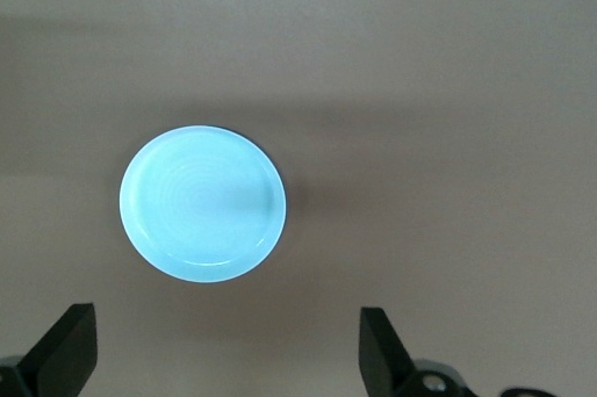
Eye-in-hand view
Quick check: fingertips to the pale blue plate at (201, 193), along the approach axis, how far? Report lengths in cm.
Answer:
~34.9 cm
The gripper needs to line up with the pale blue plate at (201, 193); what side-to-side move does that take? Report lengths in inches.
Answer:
left by 2.2 in
